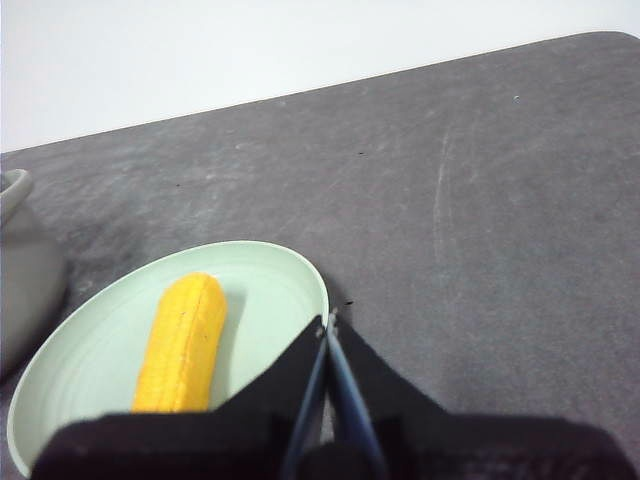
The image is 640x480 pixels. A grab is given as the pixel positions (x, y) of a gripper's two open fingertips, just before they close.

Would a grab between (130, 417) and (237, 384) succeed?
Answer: Yes

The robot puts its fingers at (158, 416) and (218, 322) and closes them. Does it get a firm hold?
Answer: No

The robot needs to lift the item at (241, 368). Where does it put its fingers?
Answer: [[132, 384], [251, 336]]

